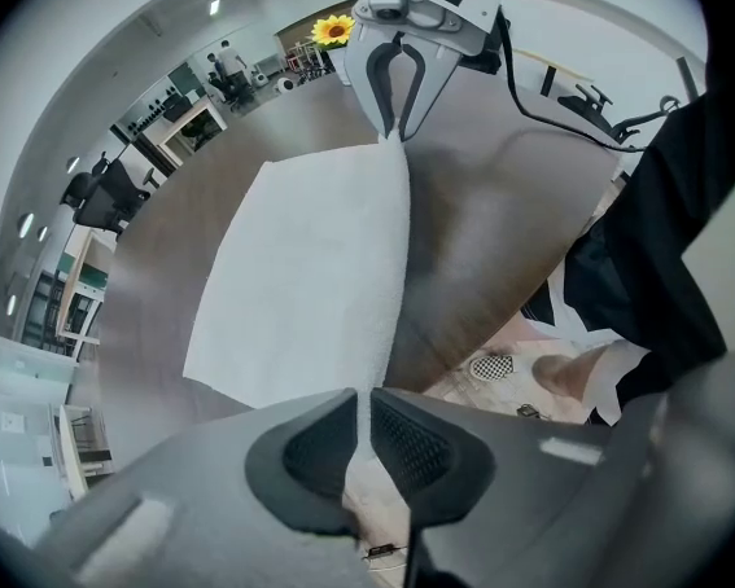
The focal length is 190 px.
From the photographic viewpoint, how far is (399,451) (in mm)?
77

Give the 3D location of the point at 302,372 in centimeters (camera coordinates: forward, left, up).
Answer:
(13.2, 4.7, -5.7)

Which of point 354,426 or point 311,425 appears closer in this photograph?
point 311,425

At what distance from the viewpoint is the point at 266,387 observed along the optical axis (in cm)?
14.3

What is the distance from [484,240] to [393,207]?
0.083 meters

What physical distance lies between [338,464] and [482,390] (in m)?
0.895

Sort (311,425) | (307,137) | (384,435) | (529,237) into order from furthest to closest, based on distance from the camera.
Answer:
(307,137) → (529,237) → (384,435) → (311,425)

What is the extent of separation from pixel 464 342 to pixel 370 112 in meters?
0.222

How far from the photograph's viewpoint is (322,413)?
0.234ft

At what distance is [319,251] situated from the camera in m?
0.157

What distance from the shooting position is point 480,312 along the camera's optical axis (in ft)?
0.439

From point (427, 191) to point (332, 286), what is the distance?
134mm

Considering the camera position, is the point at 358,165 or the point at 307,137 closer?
the point at 358,165

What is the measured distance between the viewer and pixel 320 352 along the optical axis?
13.4 centimetres

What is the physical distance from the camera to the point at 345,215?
0.541 feet

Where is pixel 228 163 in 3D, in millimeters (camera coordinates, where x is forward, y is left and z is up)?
(289, 270, 258)

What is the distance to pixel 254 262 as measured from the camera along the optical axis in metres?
0.182

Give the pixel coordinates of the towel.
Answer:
(310, 280)
